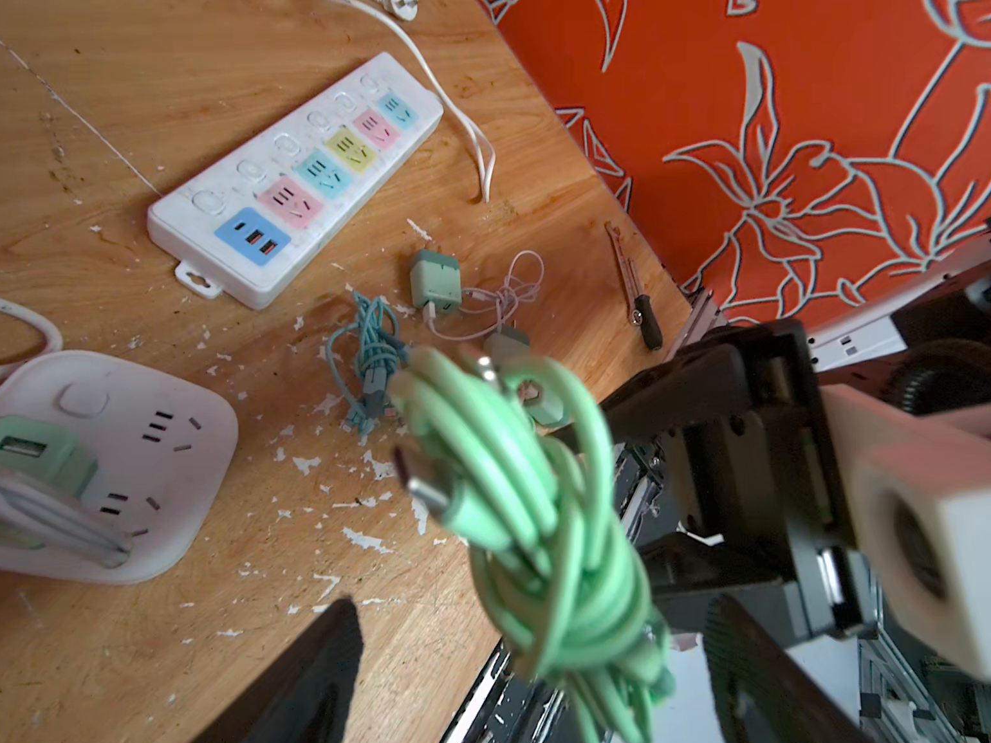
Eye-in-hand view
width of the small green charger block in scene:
0.045 metres
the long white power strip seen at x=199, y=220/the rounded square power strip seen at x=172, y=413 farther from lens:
the long white power strip
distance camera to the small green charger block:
0.387 metres
